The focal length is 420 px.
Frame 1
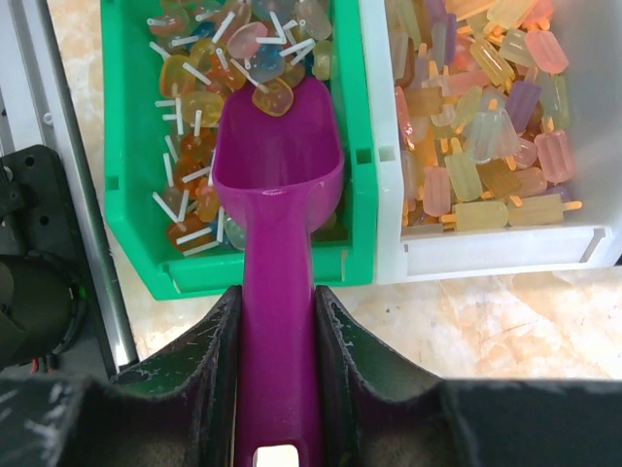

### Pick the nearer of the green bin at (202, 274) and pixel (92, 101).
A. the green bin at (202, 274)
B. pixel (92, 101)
A.

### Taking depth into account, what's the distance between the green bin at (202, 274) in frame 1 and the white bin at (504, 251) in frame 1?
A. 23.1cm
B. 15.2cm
B.

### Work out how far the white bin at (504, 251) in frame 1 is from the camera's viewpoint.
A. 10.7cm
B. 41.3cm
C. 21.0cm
C.

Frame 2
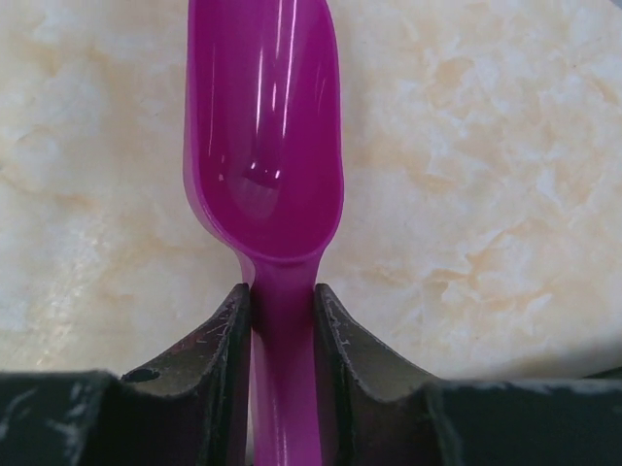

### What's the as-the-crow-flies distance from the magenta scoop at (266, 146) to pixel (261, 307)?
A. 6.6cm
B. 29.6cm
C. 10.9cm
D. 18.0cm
A.

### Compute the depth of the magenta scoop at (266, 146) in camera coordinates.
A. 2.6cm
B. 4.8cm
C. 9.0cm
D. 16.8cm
D.

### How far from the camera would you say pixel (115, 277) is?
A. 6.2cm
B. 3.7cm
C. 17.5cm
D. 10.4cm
C.

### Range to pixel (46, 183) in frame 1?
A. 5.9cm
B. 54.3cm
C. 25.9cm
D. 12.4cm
C.

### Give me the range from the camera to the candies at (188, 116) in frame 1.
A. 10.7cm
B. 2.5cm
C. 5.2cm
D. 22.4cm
D.

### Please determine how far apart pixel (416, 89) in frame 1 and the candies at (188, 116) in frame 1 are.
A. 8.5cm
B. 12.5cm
B.

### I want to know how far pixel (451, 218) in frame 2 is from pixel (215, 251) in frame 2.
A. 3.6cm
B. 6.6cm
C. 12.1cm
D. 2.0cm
C.

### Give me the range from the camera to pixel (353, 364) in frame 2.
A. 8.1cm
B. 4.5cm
A.

